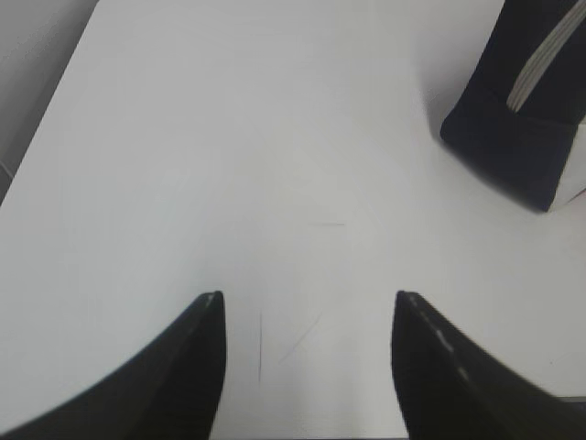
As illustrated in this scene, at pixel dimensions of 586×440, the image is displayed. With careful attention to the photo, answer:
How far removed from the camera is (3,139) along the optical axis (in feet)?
2.141

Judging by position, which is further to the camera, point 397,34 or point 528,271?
point 397,34

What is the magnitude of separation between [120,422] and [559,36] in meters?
0.368

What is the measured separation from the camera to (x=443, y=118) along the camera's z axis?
21.57 inches

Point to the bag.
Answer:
(513, 138)

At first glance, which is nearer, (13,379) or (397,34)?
(13,379)

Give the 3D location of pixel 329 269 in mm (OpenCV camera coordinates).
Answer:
(36, 64, 444)

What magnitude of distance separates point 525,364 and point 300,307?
192 millimetres

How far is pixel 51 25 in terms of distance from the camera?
69.1 centimetres

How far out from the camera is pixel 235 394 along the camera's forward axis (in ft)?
1.230

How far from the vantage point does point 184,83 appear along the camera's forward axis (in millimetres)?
618

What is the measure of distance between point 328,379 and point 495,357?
14.0cm

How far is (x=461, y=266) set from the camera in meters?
0.430

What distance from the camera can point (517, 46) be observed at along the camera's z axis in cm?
36.3

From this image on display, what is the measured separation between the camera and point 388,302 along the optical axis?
16.41 inches

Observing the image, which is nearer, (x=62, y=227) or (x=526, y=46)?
(x=526, y=46)

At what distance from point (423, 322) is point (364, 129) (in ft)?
1.548

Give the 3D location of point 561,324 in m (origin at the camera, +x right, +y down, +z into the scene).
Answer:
(0.229, 0.102, 0.388)
